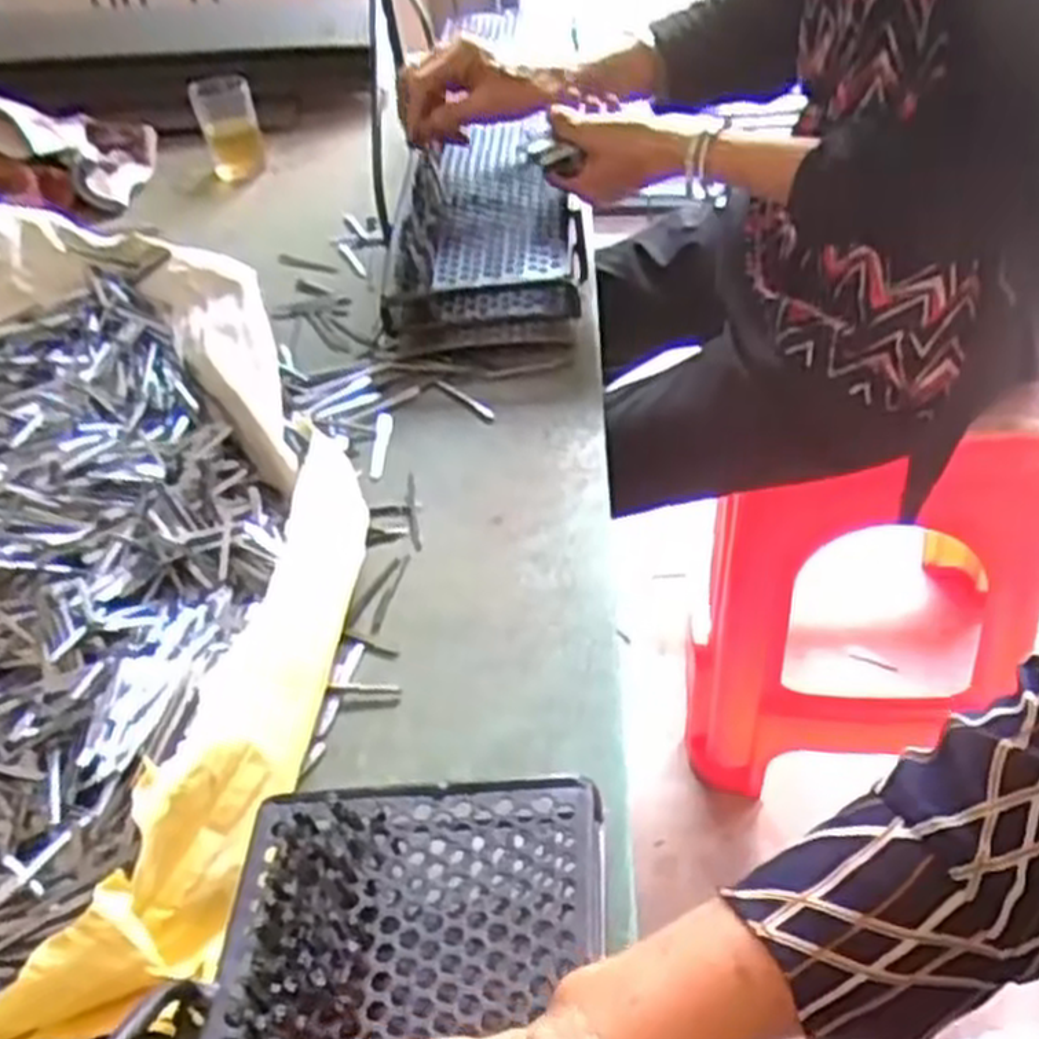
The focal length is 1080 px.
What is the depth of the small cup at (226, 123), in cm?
111.2
